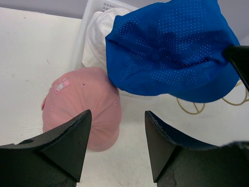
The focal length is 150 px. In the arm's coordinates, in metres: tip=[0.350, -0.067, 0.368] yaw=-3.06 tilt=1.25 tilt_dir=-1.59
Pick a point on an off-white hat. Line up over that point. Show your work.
Off-white hat: pixel (97, 39)
Going straight down, the gripper lands at: (98, 129)
Offset right in the picture ≈ -0.009 m
Offset up in the picture ≈ 0.256 m
Picture right, in the arm's axes = (cos(yaw), sin(yaw)) = (cos(-3.06), sin(-3.06)) = (-0.997, -0.082)
Picture up, in the arm's axes = (-sin(yaw), cos(yaw)) = (0.082, -0.997)
Move = offset right × picture right + offset up × picture up = -0.009 × (-0.997, -0.082) + 0.256 × (0.082, -0.997) = (0.030, -0.254) m
New position = tip + move = (0.350, -0.067) + (0.030, -0.254) = (0.380, -0.321) m
Length of the move = √(0.030² + (-0.254)²) = 0.256 m
Lined up already (within 0.02 m)? 0.256 ≥ 0.02, so no
